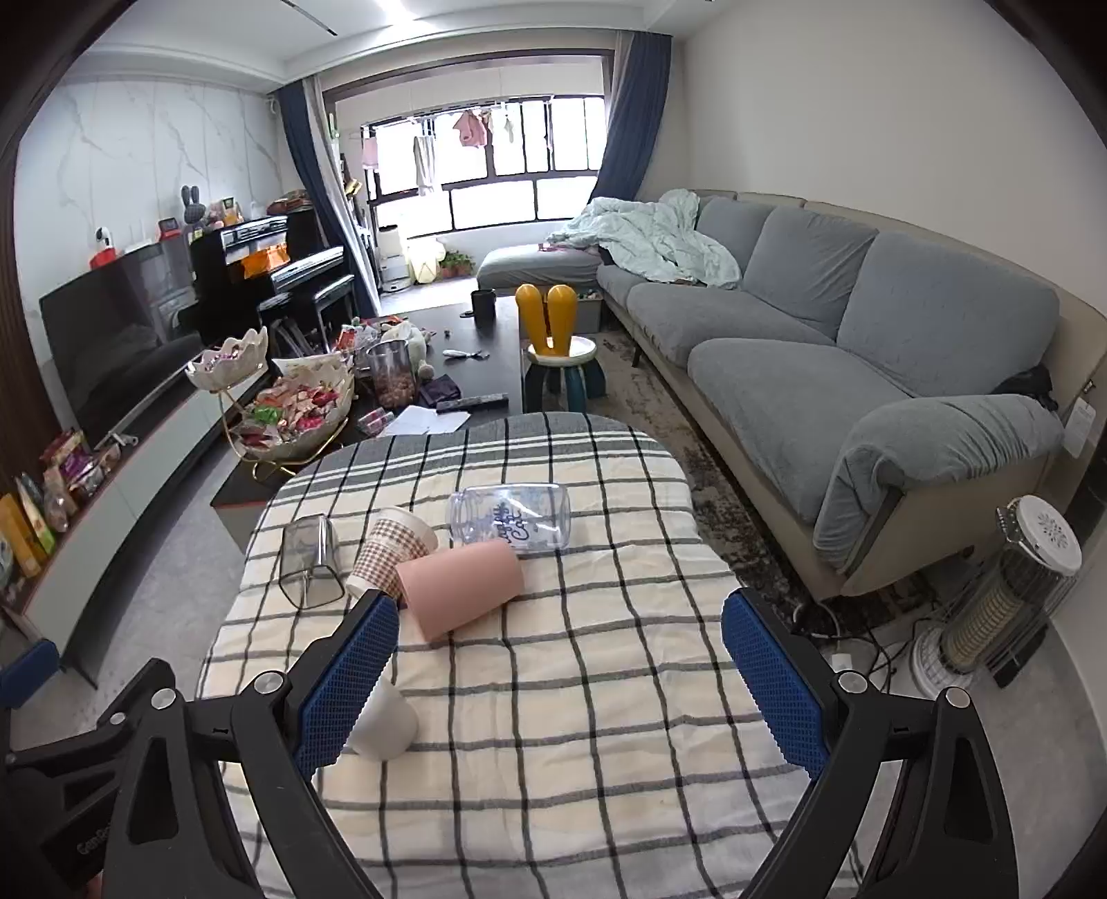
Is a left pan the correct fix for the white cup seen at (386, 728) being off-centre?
yes
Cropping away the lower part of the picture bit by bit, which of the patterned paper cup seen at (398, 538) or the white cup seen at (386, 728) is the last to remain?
the patterned paper cup
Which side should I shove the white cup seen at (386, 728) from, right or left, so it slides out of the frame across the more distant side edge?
left
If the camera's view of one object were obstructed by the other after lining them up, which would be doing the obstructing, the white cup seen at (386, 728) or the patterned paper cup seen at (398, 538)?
the white cup
